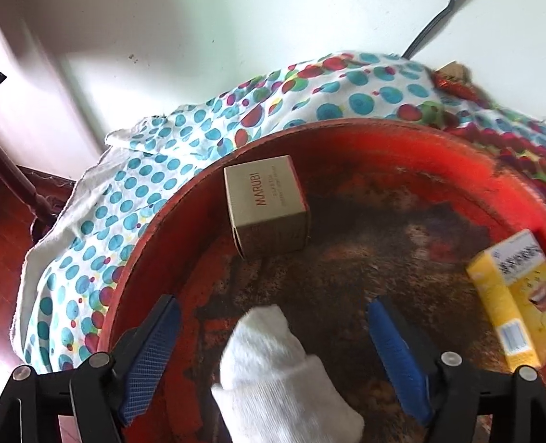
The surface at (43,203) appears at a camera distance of 733 mm.
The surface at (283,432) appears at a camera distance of 96 mm.
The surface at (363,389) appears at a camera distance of 143 mm.
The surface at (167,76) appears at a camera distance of 453 mm.
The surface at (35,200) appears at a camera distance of 699 mm.
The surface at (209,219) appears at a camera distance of 200 mm.
